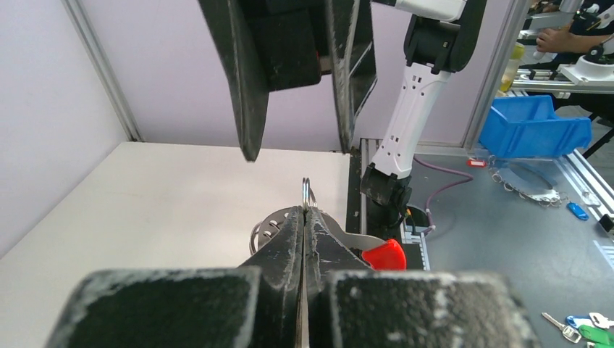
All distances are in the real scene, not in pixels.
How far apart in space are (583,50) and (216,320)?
1607mm

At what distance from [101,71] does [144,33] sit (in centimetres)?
18.1

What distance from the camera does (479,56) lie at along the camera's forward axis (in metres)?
0.727

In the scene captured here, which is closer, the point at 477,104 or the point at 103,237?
the point at 103,237

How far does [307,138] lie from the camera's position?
94.8 centimetres

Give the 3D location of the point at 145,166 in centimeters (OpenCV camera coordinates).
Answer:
(-45.7, -2.5, 86.5)

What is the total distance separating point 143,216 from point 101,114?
1.249 ft

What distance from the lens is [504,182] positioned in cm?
76.1

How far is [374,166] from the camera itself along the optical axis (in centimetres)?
58.3

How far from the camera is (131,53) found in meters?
0.837

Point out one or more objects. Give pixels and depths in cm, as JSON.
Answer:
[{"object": "blue bin", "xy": [536, 125], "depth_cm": 76.1}]

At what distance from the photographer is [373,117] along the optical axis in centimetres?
87.9

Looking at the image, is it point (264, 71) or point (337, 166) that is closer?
point (264, 71)

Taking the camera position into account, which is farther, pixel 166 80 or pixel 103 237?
pixel 166 80

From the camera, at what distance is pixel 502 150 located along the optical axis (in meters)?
0.815

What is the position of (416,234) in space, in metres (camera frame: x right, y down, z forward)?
(0.226, 0.124, 0.649)

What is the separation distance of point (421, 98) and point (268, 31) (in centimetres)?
37.1

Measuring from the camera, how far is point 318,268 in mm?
77
